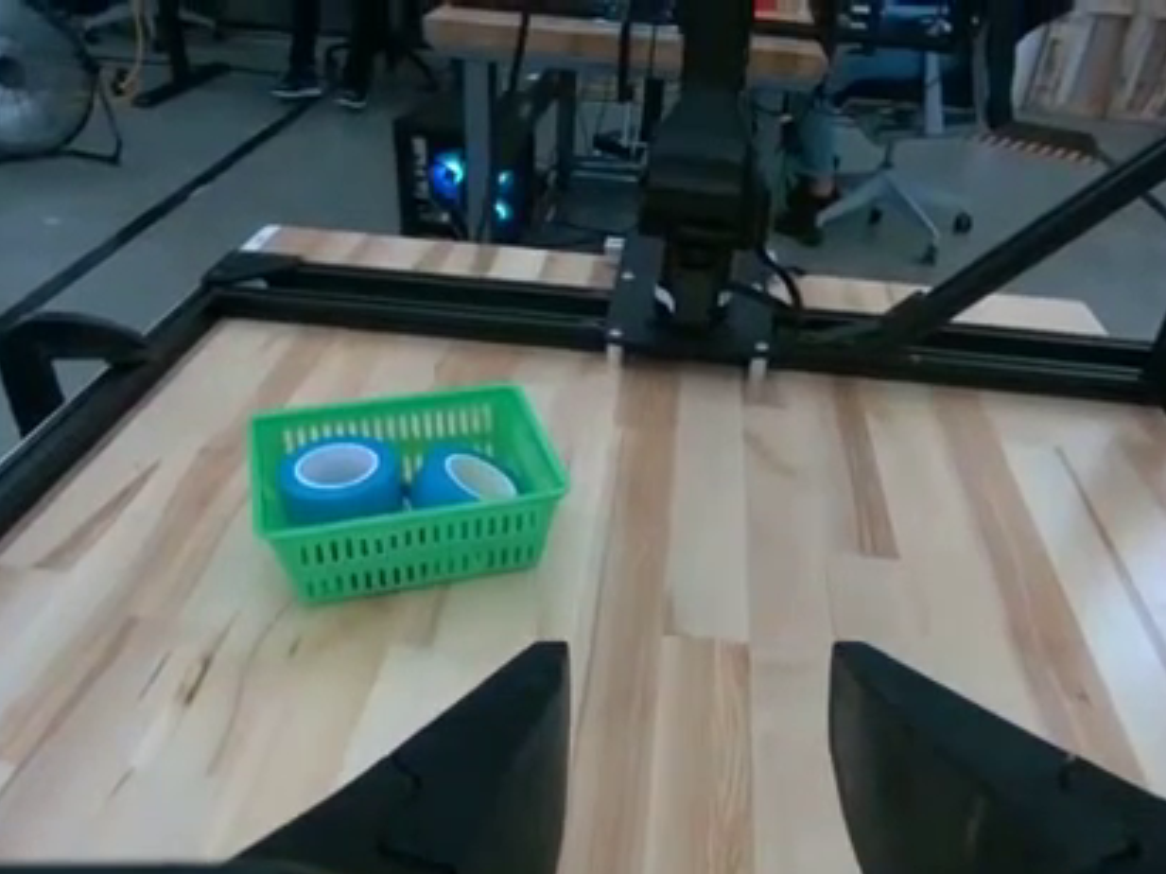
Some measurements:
Which half of the picture (left or right) would you mask so that the tape near 341,472 stays visible?
A: right
B: left
A
Suppose the image is cut in two down the middle and only the left piece is saved. Is the tape near 341,472 in the saved piece?
A: no
B: yes
B
